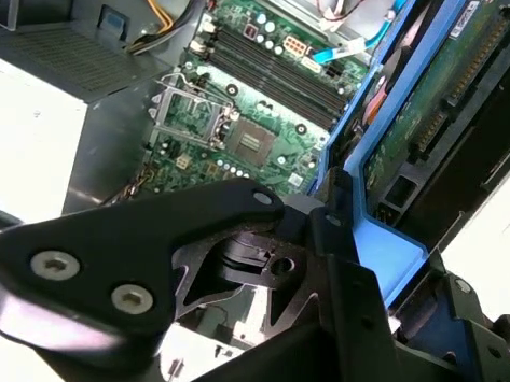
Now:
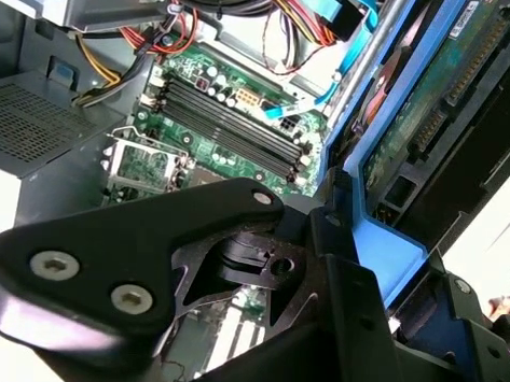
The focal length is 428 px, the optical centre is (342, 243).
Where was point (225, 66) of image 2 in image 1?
[273, 14]
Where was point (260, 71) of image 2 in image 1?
[306, 21]
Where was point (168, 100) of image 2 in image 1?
[216, 49]
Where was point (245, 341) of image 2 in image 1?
hidden
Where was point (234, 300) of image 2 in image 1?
hidden
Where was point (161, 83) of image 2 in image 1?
[211, 29]
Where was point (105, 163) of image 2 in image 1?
[153, 110]
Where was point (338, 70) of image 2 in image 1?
[391, 9]
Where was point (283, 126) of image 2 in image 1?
[328, 74]
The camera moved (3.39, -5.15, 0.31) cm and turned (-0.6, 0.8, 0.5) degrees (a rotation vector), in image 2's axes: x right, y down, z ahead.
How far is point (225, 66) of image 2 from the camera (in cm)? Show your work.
Same point in image 1: (273, 14)
Lens distortion: small
Without the rotation = (273, 14) rotated by (0.6, -0.8, -0.5) degrees = (264, 8)
Disparity in y = 8 − 66 = -58 px
Pixels from centre = 8 − 243 = -235 px
Depth = (focal length × move down − pixels from centre × move ahead) ÷ disparity = (428 × (-5.15) − (-235) × 0.31) ÷ (-58) = (-2204.2 − (-72.85)) ÷ (-58) = -2131.35 ÷ (-58) = 36.7 cm
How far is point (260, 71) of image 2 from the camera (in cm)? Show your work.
Same point in image 1: (306, 21)
Lens distortion: small
Without the rotation = (306, 21) rotated by (0.6, -0.8, -0.5) degrees = (298, 15)
Disparity in y = 15 − 71 = -56 px
Pixels from centre = 15 − 243 = -228 px
Depth = (focal length × move down − pixels from centre × move ahead) ÷ disparity = (428 × (-5.15) − (-228) × 0.31) ÷ (-56) = (-2204.2 − (-70.68)) ÷ (-56) = -2133.52 ÷ (-56) = 38.1 cm
